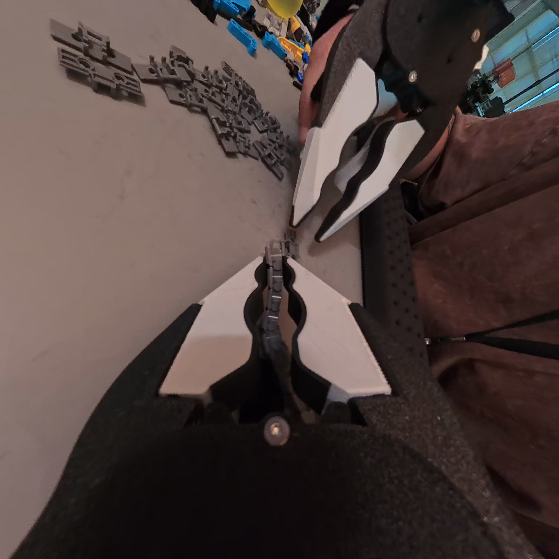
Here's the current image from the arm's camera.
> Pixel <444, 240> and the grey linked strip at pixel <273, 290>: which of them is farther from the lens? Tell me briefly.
The farther one is pixel <444, 240>.
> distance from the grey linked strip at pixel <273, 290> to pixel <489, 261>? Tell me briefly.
34.5 centimeters
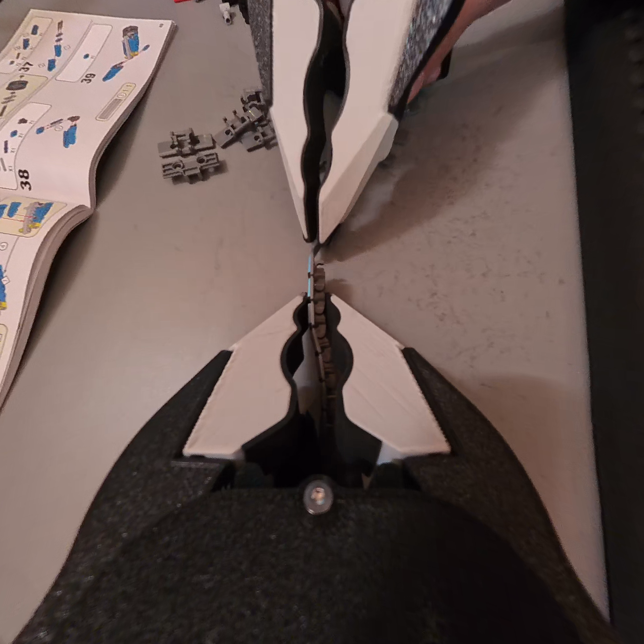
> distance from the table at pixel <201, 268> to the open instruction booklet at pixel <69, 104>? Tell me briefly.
16.2 centimeters
